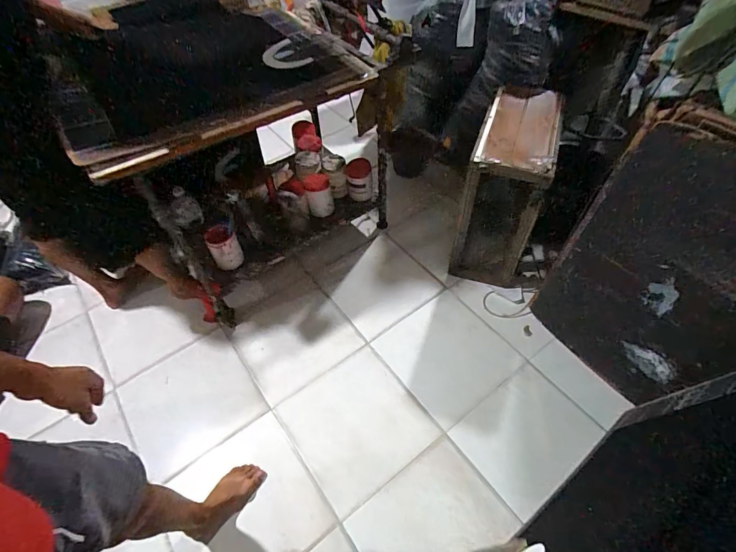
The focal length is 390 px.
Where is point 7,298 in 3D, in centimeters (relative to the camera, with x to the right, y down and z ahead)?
(-148.3, 9.2, 160.3)

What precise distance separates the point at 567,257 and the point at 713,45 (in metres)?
0.618

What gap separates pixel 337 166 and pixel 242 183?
0.472 m

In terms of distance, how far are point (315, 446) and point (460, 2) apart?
5.393 ft

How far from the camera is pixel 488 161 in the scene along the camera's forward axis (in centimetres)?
116.5

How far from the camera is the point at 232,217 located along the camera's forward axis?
5.294 feet

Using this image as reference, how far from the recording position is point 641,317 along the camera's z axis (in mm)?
1179

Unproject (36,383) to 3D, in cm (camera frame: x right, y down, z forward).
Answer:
(-44.4, 14.4, 52.2)

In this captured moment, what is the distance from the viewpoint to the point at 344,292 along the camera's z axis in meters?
1.579

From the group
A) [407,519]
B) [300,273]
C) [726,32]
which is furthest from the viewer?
[300,273]

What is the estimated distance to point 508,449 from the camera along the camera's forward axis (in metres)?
1.201

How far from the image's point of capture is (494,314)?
1.499 metres

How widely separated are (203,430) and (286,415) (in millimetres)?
268

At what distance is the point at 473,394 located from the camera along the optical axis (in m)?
1.316

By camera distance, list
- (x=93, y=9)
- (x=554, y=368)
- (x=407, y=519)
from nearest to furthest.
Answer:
(x=407, y=519)
(x=554, y=368)
(x=93, y=9)

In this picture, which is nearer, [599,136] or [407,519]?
[407,519]

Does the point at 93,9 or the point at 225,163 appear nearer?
the point at 225,163

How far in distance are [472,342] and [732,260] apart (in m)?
0.758

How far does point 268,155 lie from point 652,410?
7.082ft

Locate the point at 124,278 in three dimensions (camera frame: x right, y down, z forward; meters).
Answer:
(-0.940, 0.009, 1.504)

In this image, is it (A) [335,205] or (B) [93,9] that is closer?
(A) [335,205]

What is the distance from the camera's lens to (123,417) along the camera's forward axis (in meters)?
1.278

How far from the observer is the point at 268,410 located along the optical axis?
1.303 meters
